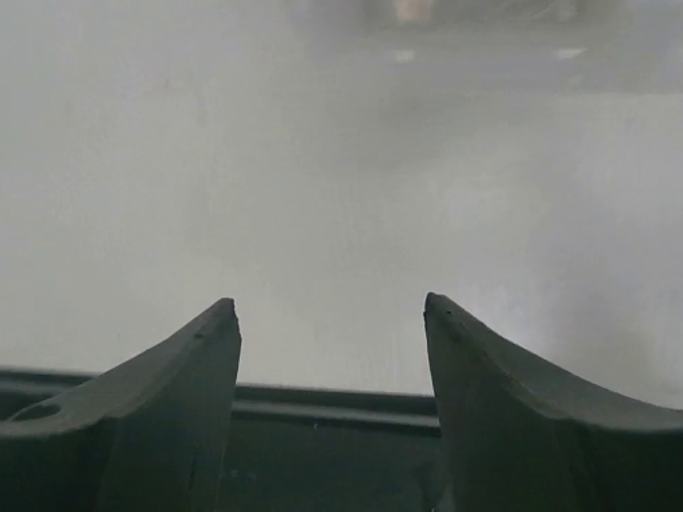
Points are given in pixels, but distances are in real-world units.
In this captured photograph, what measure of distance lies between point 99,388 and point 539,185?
0.24 metres

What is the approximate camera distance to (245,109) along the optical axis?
29.3 cm

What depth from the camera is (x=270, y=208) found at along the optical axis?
1.056ft

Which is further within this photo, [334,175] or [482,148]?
[334,175]

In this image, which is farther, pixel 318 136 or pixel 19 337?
pixel 19 337

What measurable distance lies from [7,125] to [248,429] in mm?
288

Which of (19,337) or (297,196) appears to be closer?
(297,196)

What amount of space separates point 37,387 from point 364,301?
364 mm

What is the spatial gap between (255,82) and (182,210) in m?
0.10

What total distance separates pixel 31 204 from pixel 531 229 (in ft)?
1.12

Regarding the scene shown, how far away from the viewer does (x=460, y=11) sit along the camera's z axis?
0.775 feet

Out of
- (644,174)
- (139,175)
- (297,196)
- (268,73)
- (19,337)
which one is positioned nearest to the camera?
(644,174)

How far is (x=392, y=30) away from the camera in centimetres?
24.9

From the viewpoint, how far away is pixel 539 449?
0.222ft

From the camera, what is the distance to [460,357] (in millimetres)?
109

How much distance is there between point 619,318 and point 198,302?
0.896 feet

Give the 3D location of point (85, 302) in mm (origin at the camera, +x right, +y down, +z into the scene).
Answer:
(-205, 37, 417)

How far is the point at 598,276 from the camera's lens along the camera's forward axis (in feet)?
0.94

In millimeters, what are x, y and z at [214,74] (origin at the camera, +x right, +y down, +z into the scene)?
(-70, -100, 287)

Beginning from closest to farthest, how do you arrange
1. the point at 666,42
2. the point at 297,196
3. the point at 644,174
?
the point at 666,42 → the point at 644,174 → the point at 297,196

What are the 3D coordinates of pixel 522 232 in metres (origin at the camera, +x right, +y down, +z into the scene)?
(0.098, -0.013, 0.285)

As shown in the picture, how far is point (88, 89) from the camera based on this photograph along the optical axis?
0.32 metres

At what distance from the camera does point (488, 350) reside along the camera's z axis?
100mm
